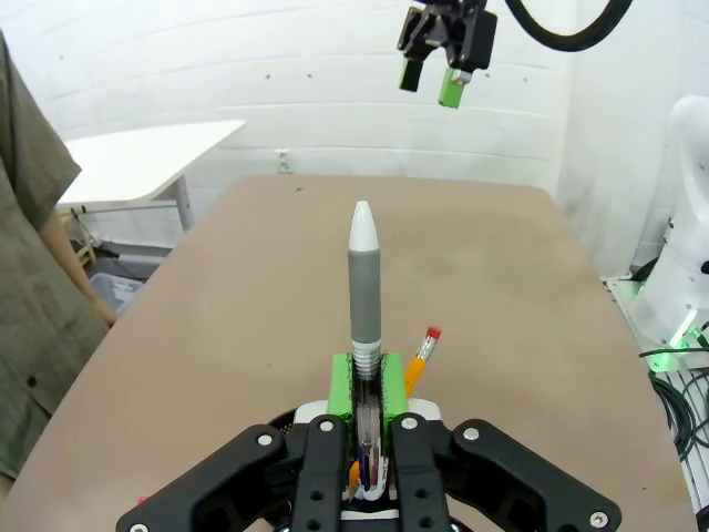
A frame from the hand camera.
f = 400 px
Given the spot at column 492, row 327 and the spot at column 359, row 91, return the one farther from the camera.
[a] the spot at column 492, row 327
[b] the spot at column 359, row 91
b
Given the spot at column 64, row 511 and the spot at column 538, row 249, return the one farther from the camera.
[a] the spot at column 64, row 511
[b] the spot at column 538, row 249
b
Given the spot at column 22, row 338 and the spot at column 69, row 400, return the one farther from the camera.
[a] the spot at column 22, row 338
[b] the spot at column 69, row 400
a
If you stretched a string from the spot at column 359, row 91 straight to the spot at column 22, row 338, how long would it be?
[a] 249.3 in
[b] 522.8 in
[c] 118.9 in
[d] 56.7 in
d
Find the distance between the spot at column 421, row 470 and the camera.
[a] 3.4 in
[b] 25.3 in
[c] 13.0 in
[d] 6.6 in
a
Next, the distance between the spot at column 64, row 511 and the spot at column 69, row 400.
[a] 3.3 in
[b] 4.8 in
b
